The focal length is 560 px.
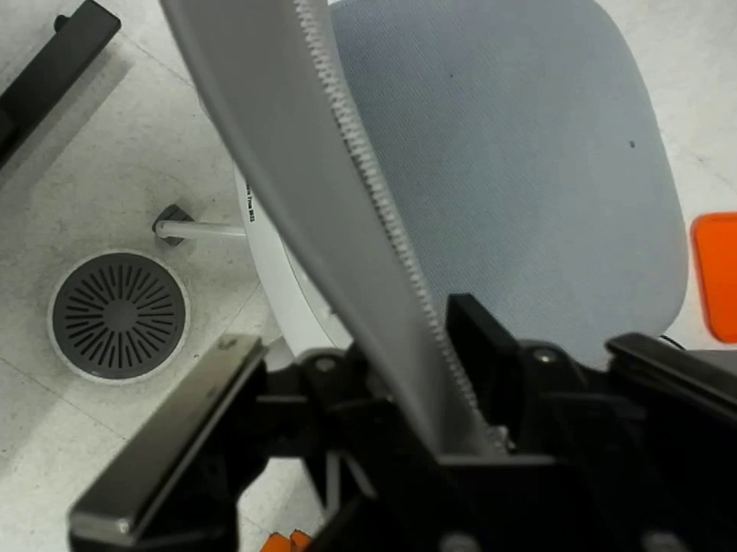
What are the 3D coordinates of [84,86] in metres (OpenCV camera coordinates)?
(-0.534, -0.359, 1.027)

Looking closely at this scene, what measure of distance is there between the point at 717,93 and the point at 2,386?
1.702 meters

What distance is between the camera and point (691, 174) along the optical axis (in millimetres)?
1402

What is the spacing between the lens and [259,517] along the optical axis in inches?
39.89

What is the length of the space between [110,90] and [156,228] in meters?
0.291

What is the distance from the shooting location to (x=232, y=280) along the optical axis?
105.8 cm

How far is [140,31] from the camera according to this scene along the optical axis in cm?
106.9

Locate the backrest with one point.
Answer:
(299,152)

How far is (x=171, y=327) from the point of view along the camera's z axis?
1.010 meters

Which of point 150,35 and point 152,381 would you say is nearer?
point 152,381

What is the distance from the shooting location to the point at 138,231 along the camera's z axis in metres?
1.021

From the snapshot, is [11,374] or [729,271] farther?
[729,271]

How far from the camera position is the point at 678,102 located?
1.420 metres

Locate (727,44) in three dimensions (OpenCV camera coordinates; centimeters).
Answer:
(89.6, -58.3, 148.1)

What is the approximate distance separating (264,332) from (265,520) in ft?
1.125

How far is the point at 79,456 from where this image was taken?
94.4 cm

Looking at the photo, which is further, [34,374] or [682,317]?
[682,317]

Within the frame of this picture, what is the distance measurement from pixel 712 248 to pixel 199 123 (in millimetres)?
1189
